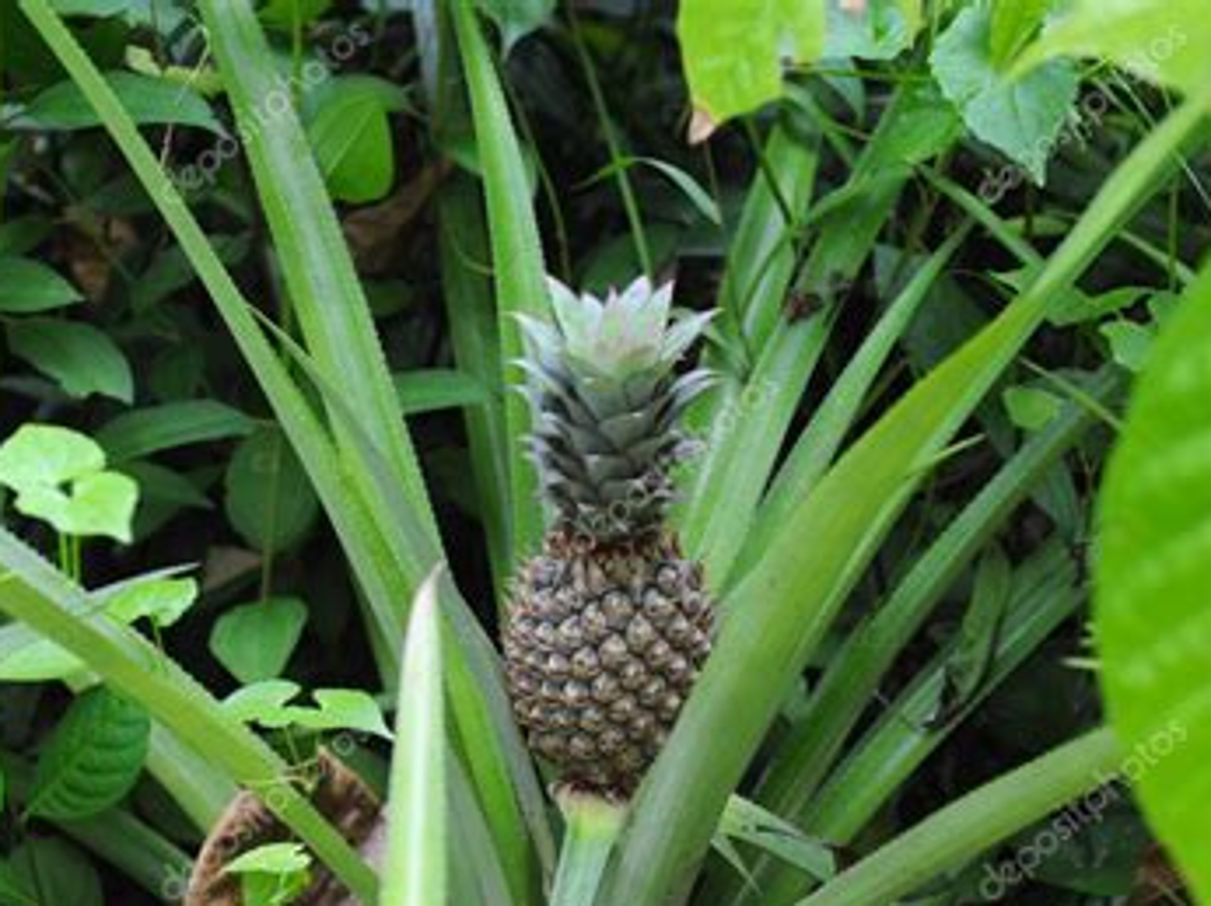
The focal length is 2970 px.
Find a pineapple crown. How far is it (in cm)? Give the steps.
Pixel: (610, 407)
Edge pixels: (603, 540), (614, 292)
Span in pixels = sqrt((614 - 603)**2 + (540 - 292)**2) = 248 px
Physical span ~ 12.2 cm
Depth = focal length * physical span / span in pixels = 2970 * 12.2 / 248 = 146.1 cm
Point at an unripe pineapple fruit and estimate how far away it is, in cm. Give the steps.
Pixel: (607, 536)
Edge pixels: (600, 788), (614, 292)
Span in pixels = sqrt((614 - 600)**2 + (788 - 292)**2) = 496 px
Physical span ~ 24.5 cm
Depth = focal length * physical span / span in pixels = 2970 * 24.5 / 496 = 146.7 cm
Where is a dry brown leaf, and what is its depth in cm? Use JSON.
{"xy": [316, 897], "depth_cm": 145.1}
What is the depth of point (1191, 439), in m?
0.860
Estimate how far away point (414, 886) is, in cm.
114.8
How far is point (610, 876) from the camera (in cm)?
142.7
